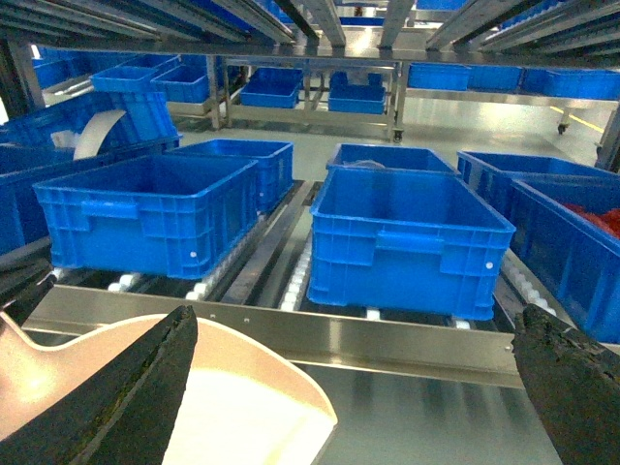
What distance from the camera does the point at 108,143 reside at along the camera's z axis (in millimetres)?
1115

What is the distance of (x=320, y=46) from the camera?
1.21 m

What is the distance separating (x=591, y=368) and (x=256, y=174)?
1.01 metres

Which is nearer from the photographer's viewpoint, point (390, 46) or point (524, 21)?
point (524, 21)

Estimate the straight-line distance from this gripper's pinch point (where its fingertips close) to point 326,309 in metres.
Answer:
0.57

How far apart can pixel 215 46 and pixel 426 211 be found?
0.87 m

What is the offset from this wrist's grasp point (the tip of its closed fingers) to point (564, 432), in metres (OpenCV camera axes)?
(0.044, 0.017, -0.020)

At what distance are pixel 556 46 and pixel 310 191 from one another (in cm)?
81.0

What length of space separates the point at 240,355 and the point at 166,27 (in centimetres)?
104.1

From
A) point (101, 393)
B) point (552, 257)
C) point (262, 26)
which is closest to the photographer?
point (101, 393)

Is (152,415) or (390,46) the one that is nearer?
(152,415)

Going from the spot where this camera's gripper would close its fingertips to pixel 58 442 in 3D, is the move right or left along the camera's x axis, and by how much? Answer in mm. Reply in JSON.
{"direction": "left", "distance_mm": 47}

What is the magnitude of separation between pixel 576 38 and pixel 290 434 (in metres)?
1.11

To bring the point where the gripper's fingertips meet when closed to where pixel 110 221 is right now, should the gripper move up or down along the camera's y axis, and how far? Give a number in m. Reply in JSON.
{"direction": "up", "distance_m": 0.061}

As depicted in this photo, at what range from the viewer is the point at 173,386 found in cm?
9.1

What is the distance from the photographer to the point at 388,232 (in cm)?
58.7

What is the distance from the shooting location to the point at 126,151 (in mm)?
1110

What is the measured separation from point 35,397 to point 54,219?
1.833 feet

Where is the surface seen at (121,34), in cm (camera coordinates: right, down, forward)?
(-59.8, -65.0, 119.1)

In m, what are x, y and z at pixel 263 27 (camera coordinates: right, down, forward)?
(-0.125, -0.537, 0.955)

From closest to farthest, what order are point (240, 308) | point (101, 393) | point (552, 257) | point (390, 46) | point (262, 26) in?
point (101, 393) → point (240, 308) → point (552, 257) → point (262, 26) → point (390, 46)

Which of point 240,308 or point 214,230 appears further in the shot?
point 214,230

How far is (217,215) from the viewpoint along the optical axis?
30.90 inches

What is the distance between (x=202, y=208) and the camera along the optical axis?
0.70 metres

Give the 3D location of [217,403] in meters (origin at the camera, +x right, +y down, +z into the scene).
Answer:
(-0.069, 0.115, 0.276)

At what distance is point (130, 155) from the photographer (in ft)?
3.76

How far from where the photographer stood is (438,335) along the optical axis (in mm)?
571
